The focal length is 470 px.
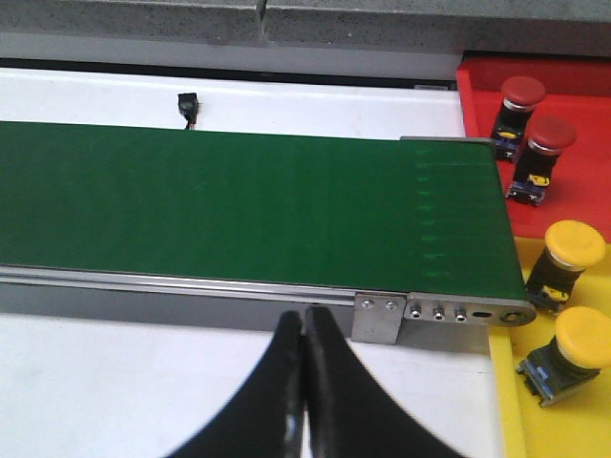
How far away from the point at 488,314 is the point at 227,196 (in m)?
0.202

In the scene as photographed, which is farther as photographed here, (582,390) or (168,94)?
(168,94)

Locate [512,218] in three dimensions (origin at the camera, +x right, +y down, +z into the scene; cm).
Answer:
(18.9, 0.0, 42.6)

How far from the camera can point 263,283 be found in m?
0.313

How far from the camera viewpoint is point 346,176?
0.371 m

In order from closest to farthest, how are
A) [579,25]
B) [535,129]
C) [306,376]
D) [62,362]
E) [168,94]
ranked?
[306,376]
[62,362]
[535,129]
[579,25]
[168,94]

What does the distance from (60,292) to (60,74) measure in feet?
1.164

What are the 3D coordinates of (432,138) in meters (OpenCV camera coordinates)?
(0.109, -0.066, 0.395)

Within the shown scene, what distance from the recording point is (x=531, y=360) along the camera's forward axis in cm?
31.5

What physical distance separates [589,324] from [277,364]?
10.22 inches

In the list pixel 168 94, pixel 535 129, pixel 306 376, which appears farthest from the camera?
pixel 168 94

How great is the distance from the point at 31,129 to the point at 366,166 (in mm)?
293

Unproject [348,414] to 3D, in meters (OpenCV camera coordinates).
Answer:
(0.007, 0.029, 0.070)

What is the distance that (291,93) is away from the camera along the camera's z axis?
55.2 cm

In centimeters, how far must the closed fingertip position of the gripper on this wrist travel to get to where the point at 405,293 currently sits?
19.9

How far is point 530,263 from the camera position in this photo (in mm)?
387

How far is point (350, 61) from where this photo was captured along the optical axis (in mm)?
544

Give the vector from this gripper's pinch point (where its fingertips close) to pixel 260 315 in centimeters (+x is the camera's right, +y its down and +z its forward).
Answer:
(-3.4, 4.0, 22.9)

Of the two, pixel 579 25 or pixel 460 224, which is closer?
pixel 460 224

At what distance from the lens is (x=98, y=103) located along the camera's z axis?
547 millimetres

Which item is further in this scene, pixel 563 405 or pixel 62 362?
pixel 62 362

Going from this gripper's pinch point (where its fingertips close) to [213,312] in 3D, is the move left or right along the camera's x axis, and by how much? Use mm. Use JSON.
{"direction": "left", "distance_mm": 69}

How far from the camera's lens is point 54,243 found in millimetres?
336

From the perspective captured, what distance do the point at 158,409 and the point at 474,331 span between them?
0.238m

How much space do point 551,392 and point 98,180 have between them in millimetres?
356

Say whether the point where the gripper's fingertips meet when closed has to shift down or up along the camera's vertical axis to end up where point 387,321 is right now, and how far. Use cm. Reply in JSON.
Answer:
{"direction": "down", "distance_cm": 4.0}

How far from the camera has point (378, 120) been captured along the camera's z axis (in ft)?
1.704
